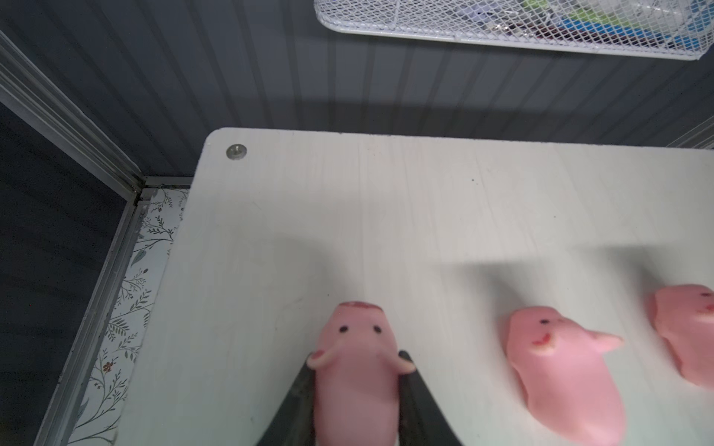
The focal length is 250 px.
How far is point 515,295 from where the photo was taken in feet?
0.422

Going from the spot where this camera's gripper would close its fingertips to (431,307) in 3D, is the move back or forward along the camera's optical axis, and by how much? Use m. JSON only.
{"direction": "forward", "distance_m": 0.028}

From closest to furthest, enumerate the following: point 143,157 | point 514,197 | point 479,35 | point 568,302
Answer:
1. point 568,302
2. point 514,197
3. point 479,35
4. point 143,157

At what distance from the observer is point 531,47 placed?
232 millimetres

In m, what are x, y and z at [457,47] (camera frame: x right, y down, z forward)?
(0.144, -0.236, 0.360)

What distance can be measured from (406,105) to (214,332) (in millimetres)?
428

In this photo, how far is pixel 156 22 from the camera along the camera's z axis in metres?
0.315

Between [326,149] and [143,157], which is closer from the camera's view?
[326,149]

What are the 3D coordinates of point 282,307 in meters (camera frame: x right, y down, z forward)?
(-0.035, 0.037, 0.117)

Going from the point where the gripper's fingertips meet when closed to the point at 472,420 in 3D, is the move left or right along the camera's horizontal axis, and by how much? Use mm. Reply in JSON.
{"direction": "right", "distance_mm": 49}

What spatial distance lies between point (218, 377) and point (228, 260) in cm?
4.8

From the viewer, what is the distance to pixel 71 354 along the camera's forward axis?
0.430 meters

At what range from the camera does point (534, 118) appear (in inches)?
18.58

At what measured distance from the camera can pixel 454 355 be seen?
114 mm

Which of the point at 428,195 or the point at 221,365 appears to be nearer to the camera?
the point at 221,365

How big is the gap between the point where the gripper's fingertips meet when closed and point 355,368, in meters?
0.019

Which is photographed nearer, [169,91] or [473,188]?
[473,188]

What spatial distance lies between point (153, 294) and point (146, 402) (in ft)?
1.436

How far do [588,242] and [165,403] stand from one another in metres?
0.222

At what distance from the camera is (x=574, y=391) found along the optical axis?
0.299 ft

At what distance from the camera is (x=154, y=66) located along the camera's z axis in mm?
359

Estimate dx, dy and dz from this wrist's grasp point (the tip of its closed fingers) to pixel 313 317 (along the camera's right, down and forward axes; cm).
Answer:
(-2.0, -1.0, 2.2)

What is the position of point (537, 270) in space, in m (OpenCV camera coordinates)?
(0.097, 0.024, 0.136)

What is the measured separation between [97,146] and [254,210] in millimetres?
535

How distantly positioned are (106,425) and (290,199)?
1.566 feet

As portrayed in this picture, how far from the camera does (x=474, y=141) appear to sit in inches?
6.89

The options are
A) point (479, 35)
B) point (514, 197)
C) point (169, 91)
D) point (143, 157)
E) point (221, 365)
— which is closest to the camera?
point (221, 365)
